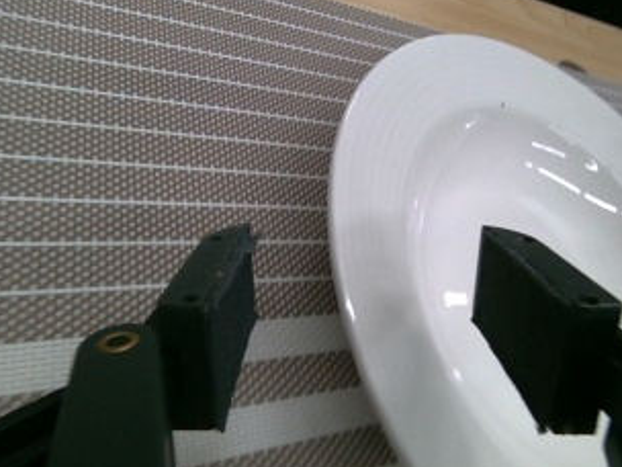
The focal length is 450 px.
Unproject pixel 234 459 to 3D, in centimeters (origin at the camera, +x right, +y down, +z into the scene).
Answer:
(-2.0, 5.8, 11.4)

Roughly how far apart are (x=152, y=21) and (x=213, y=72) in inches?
1.11

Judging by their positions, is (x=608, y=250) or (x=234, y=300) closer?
(x=234, y=300)

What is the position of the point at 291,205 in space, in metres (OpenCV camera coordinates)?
(-0.007, -0.009, 0.152)

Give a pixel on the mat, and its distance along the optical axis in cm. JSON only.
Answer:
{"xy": [48, 142], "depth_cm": 12.8}

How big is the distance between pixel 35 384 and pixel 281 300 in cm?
6.5

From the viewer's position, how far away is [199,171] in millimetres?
143

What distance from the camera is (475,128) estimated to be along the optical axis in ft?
0.577

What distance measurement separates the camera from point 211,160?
0.481 feet

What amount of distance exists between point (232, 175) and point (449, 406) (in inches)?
3.74

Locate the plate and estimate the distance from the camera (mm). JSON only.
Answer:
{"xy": [526, 193], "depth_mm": 194}

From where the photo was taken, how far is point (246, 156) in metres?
0.153

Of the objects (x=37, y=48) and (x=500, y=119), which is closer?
(x=37, y=48)

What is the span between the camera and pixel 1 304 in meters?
0.108

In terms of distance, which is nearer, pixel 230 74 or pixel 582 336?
pixel 582 336

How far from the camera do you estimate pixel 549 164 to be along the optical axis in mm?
196

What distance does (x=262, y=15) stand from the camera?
18.7cm

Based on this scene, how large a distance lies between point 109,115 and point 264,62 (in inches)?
2.58

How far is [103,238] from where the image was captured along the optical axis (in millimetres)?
123
